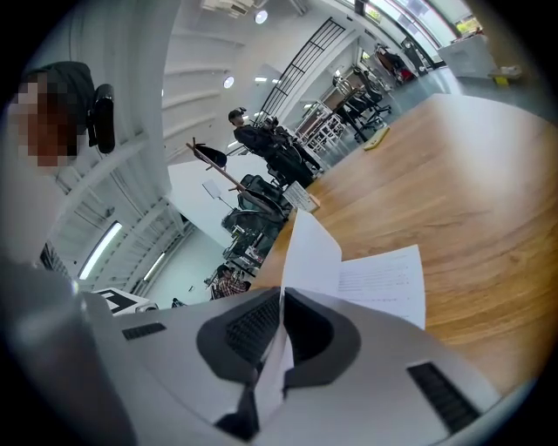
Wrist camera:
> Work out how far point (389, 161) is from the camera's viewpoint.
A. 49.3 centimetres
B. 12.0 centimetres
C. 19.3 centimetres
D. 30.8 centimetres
D
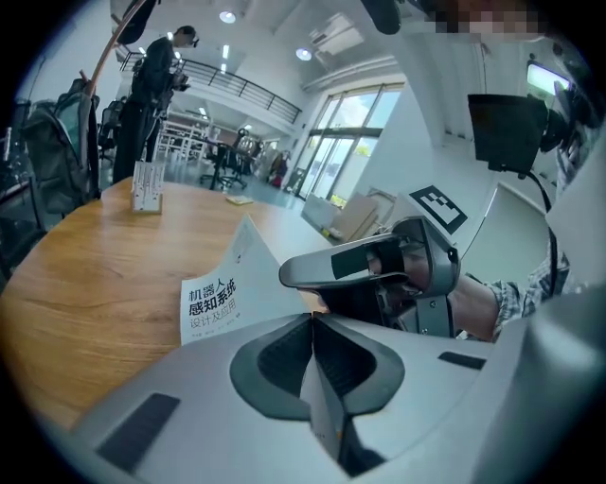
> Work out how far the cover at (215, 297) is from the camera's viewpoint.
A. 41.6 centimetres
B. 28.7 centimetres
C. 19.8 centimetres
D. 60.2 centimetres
C
